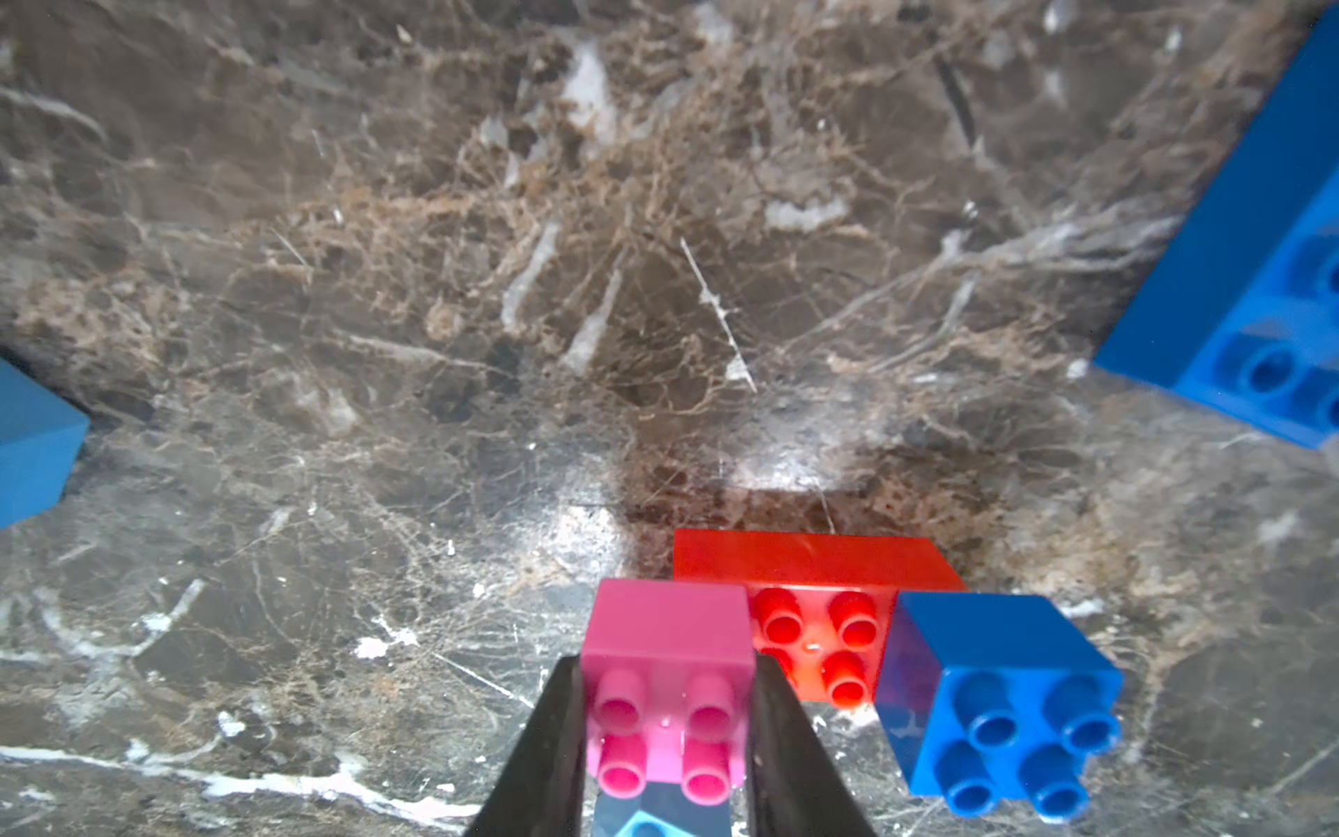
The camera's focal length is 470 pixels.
required jaw opening for the pink brick located at <667, 652> (cm) = 3
the small blue brick located at <997, 692> z distance from camera (cm) = 8
